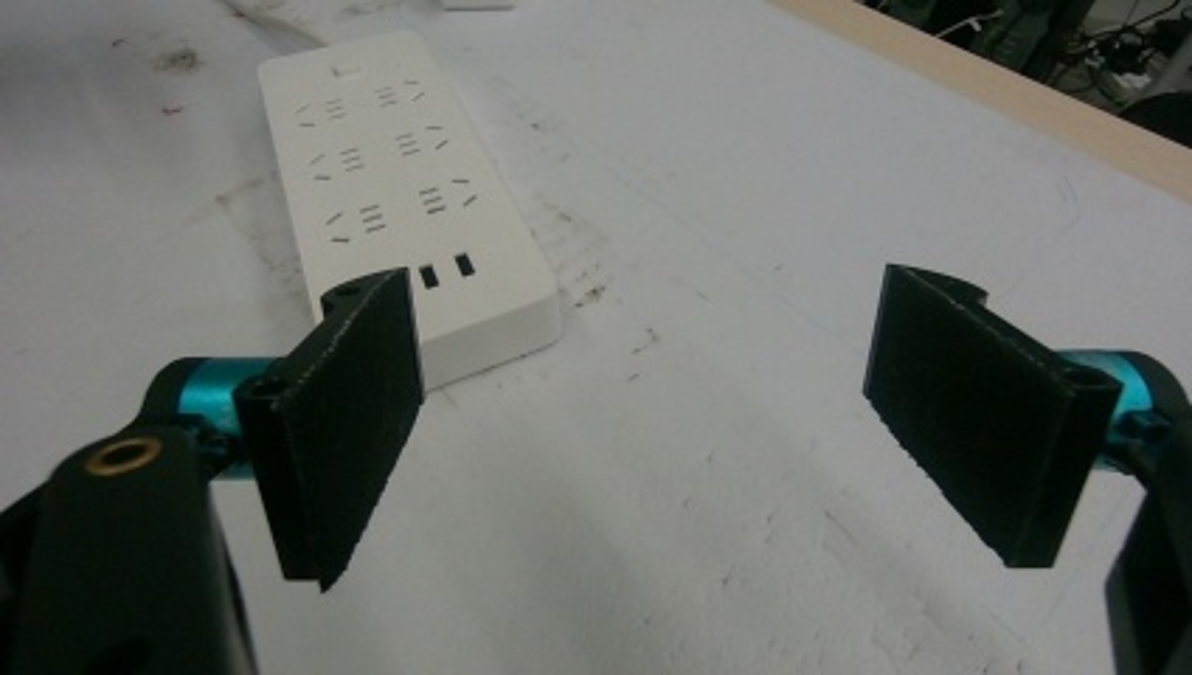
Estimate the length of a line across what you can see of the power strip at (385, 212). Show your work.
Actual span ≈ 8.4 cm
Edge pixels: (300, 244), (495, 172)
Span in the image = √((495 - 300)² + (244 - 172)²) = 208 px
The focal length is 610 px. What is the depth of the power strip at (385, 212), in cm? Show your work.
Distance from the camera = focal length · actual span / span in the image = 610 · 8.4 / 208 = 24.6 cm
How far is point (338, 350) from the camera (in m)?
0.084
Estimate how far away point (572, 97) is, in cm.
35.1
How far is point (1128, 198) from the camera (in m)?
0.299
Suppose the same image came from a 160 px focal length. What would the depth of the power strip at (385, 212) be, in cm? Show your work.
Distance from the camera = focal length · actual span / span in the image = 160 · 8.4 / 208 = 6.5 cm
